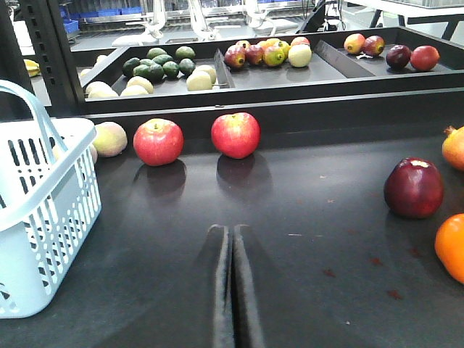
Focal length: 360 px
what side of the dark red apple is the gripper on, horizontally speaking, in this image?
1. left 2. right
1
Does the orange at [450, 235] appear to the right of the jaws?
1. Yes 2. No
1
